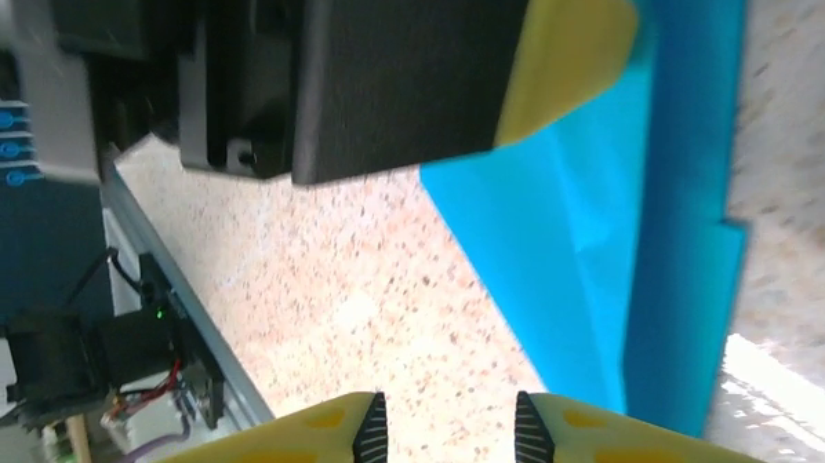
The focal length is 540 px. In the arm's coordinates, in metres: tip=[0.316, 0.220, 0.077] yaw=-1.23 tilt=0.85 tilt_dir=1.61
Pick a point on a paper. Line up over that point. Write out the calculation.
Paper: at (606, 254)
Going straight down, the gripper lands at: (649, 307)
Error right in the image: about -0.013 m
Error up in the image: about 0.012 m
Image right, in the arm's axes = (cos(yaw), sin(yaw)) = (cos(-1.23), sin(-1.23)) = (0.334, -0.942)
Image up, in the arm's axes = (-sin(yaw), cos(yaw)) = (0.942, 0.334)
Move = error right * image right + error up * image up = -0.013 * (0.334, -0.942) + 0.012 * (0.942, 0.334) = (0.007, 0.016) m
New position = tip + move = (0.316, 0.220) + (0.007, 0.016) = (0.323, 0.236) m
Distance to move = sqrt(0.007^2 + 0.016^2) = 0.017 m
Lined up already (within 0.02 m)? 0.017 < 0.02, so yes
